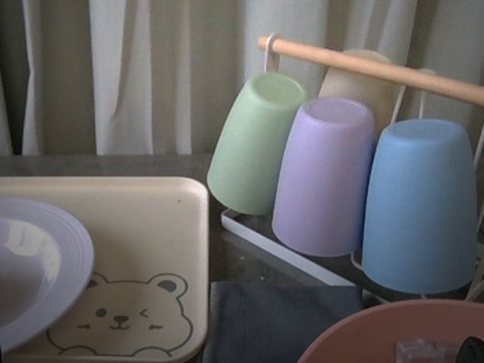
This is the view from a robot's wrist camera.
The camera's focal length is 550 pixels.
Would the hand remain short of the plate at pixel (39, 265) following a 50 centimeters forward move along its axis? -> Nope
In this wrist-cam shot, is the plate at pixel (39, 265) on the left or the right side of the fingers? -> left
